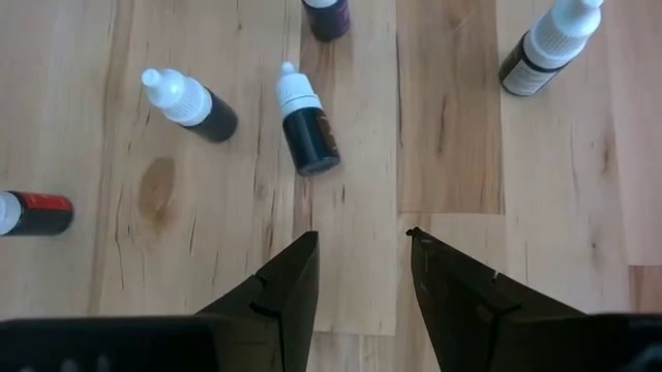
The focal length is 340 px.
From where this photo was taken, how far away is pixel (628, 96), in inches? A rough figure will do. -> 5
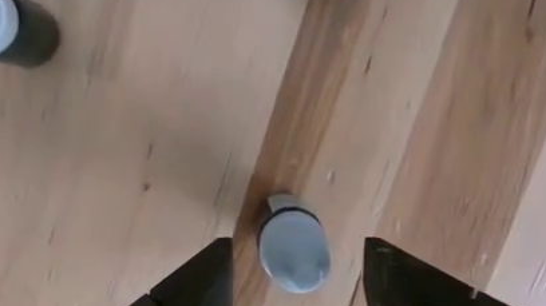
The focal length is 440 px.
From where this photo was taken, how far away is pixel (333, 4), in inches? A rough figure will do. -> 5
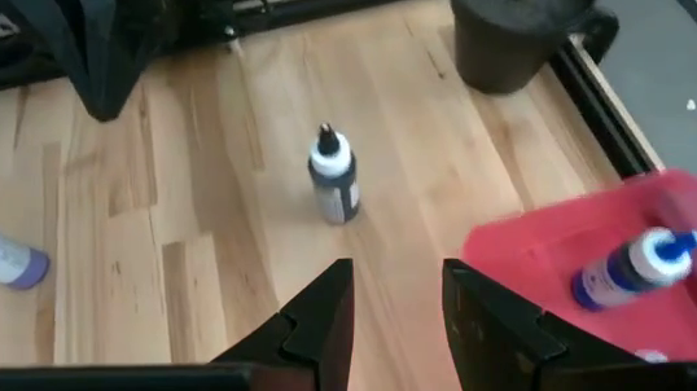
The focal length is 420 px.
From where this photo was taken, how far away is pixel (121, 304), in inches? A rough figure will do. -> 13
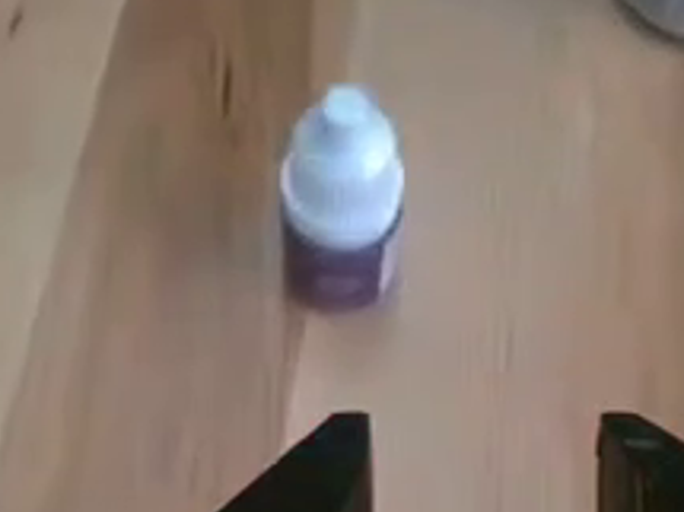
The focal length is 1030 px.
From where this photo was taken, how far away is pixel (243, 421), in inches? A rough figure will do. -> 7
